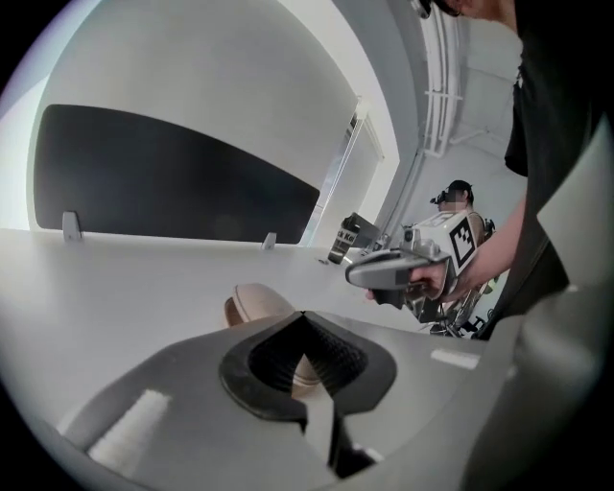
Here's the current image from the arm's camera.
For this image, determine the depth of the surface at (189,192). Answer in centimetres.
25.6 centimetres
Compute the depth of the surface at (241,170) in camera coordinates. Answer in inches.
12.4 inches
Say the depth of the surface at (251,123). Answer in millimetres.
416 millimetres
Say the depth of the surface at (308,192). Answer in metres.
0.510 metres
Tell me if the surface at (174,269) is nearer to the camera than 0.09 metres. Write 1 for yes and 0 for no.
0
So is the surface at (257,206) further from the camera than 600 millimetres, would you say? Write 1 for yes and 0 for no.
0
